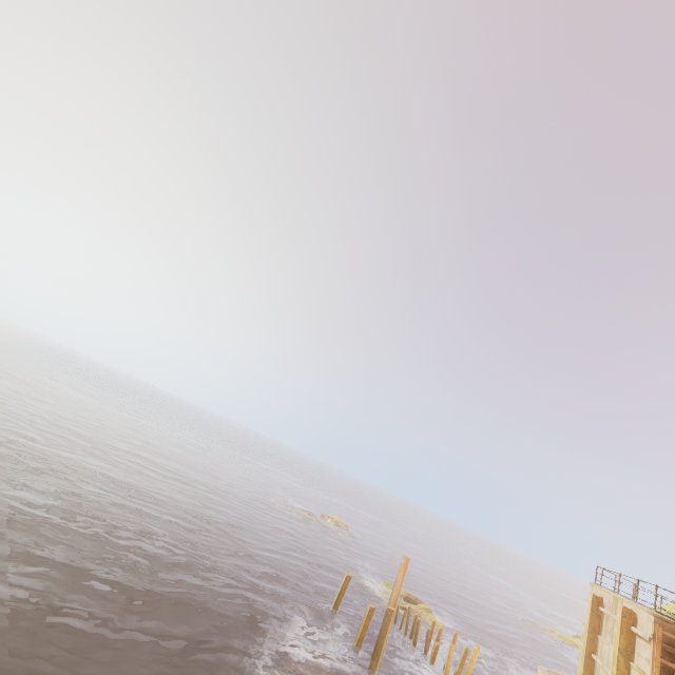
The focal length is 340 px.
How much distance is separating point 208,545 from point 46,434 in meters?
24.0

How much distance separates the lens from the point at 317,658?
16938 mm

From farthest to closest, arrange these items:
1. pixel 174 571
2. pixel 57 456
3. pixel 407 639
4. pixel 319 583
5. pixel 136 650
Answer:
pixel 57 456 → pixel 319 583 → pixel 407 639 → pixel 174 571 → pixel 136 650

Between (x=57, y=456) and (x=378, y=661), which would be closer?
(x=378, y=661)

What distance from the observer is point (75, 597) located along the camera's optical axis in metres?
14.2

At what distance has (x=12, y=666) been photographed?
1025cm

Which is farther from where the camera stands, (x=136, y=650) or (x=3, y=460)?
(x=3, y=460)

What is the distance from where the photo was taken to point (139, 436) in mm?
59812

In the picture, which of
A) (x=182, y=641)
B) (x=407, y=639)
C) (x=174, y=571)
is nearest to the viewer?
(x=182, y=641)

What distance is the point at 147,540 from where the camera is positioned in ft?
72.6

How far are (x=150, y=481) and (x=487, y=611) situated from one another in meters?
46.7

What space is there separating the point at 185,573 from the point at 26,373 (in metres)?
80.3

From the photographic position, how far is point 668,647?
1288 cm

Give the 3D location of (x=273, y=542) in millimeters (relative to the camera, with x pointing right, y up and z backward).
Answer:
(-6357, -20438, -33625)

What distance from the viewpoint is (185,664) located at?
43.5 feet

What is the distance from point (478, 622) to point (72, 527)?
41801 millimetres

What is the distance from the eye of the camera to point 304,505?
212ft

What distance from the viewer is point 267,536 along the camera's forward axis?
3475 centimetres

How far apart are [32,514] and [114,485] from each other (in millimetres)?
11024

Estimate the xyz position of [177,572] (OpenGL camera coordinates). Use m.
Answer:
(-9.43, -13.85, -19.92)

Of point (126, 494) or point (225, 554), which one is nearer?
point (225, 554)

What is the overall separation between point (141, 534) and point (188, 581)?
5.70 metres

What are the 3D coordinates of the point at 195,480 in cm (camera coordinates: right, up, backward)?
(-1901, -1915, -4522)
